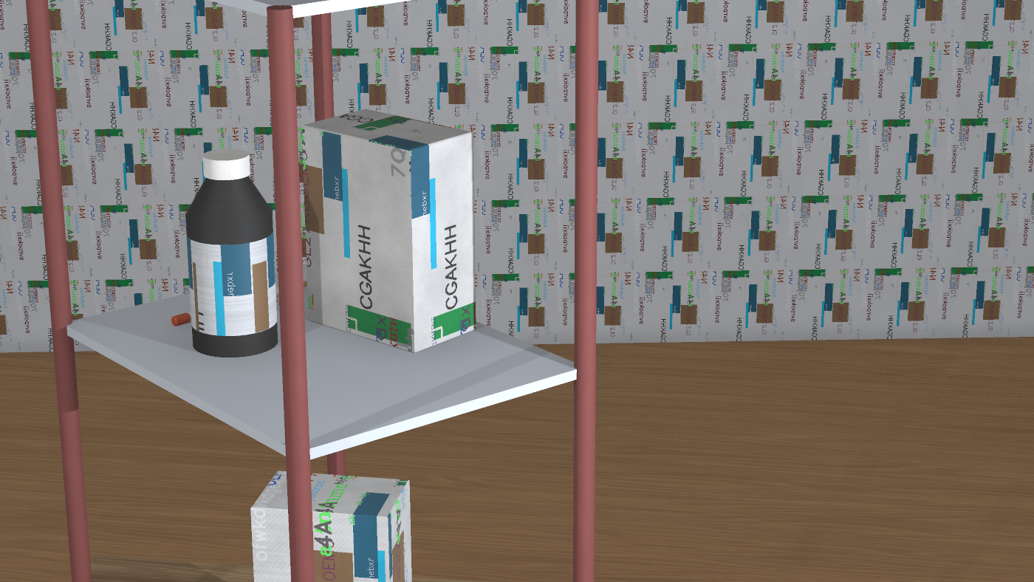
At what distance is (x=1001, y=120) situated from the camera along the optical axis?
165.94 inches

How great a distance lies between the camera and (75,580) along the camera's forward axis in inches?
59.12

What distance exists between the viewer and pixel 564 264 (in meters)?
4.28

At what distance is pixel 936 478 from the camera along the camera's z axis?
3.68 m

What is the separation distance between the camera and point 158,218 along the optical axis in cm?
422.3

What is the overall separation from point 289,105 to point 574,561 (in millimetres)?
406

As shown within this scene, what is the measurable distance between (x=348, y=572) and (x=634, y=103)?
2.83 metres

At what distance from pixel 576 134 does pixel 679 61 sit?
9.454 feet

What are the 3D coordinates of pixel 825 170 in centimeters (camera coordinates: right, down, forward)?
(61.8, -24.0, 423.7)

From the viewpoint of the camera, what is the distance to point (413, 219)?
1.36m

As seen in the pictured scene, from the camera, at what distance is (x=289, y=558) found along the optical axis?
4.712 feet

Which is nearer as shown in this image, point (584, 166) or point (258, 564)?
point (584, 166)

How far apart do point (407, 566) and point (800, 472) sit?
230.8cm

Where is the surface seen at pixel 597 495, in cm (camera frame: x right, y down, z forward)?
(13.7, 35.0, 362.2)

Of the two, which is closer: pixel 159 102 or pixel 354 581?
pixel 354 581

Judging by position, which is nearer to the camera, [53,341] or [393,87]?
[53,341]

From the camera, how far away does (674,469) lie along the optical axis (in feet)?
12.22

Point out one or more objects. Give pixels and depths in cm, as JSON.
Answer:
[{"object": "bottle", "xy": [231, 261], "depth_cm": 136.0}]
